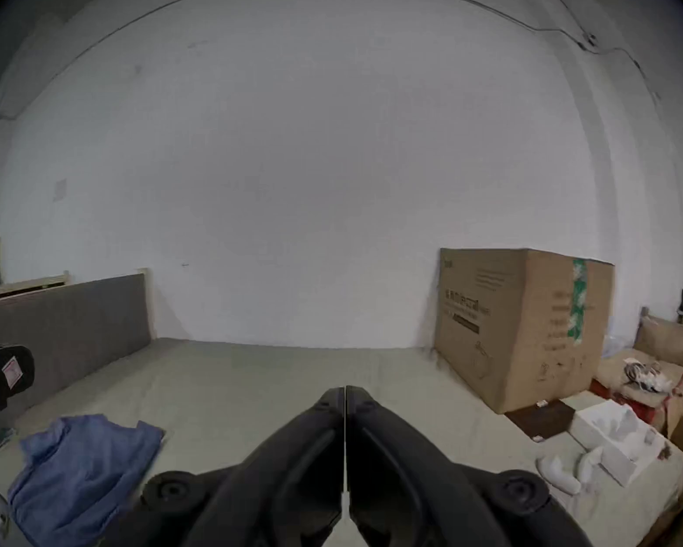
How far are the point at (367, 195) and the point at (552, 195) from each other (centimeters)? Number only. 117.2
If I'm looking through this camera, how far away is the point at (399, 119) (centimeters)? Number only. 107.1
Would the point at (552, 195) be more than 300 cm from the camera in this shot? nope
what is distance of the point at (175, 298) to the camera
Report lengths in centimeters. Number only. 110.4
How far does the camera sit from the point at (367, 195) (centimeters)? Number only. 111.1
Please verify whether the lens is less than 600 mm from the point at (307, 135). nope
